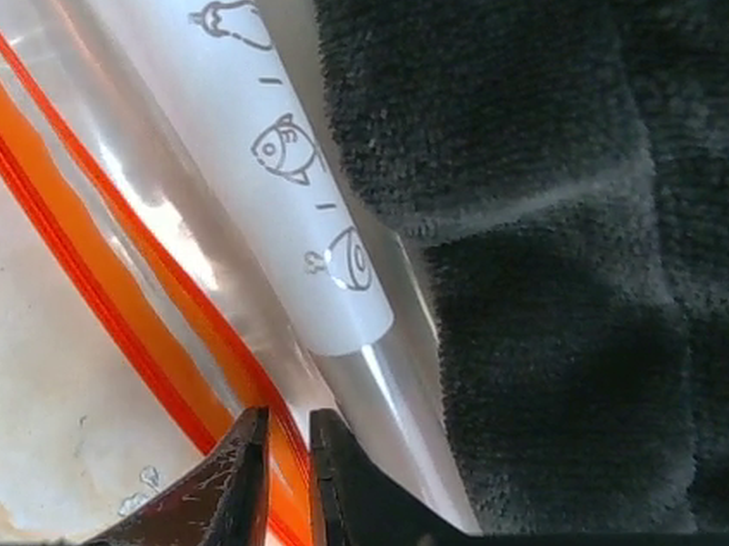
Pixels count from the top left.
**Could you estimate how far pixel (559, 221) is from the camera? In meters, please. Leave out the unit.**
0.108

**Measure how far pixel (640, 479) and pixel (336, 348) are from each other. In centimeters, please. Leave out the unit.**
5.6

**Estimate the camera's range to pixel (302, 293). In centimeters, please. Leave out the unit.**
12.2

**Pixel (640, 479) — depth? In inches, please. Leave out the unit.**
4.4

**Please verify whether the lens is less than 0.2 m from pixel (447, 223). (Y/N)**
Y

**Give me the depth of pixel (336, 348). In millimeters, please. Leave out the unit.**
127

